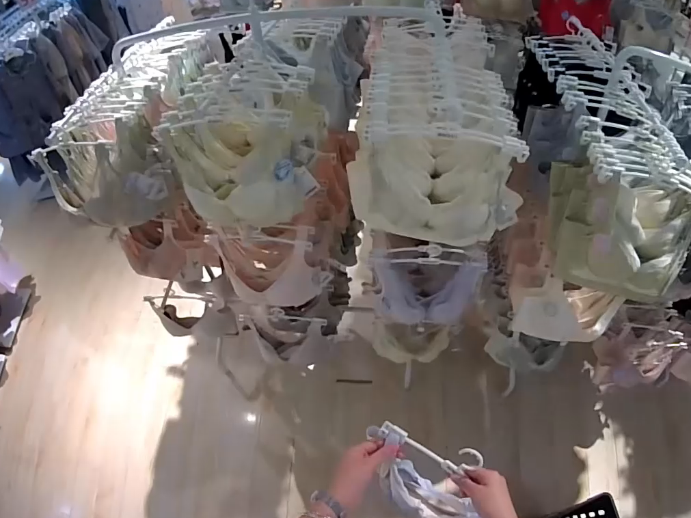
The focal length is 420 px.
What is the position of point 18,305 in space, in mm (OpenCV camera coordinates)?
(-1831, 195, 1805)

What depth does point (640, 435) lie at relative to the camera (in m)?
1.31

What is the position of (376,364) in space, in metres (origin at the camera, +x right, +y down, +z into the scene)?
(0.121, 0.411, 1.605)

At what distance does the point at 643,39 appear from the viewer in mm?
1233

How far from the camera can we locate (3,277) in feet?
5.30

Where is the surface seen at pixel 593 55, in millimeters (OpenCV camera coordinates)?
(568, -502, 784)

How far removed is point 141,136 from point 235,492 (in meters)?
1.30

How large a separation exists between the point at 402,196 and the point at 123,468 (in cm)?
154.8

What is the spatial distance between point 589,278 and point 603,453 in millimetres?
1054

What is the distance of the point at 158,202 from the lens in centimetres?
88.3

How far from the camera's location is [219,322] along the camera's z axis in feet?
4.42

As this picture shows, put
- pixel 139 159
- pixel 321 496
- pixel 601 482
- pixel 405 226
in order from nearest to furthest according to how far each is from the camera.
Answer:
pixel 321 496 < pixel 405 226 < pixel 139 159 < pixel 601 482

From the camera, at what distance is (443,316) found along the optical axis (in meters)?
0.97

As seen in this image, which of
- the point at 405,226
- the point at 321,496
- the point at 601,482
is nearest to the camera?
the point at 321,496

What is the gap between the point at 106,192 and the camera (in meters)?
0.81

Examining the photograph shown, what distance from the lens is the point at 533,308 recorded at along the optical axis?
942 millimetres

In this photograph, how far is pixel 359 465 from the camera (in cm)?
57.0

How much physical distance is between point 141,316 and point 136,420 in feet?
1.75

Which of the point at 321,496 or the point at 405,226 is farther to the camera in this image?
the point at 405,226

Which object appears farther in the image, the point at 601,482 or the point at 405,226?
the point at 601,482

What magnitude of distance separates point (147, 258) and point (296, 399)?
2.753 ft

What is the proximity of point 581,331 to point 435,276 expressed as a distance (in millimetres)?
380

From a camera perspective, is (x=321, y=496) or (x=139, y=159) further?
(x=139, y=159)
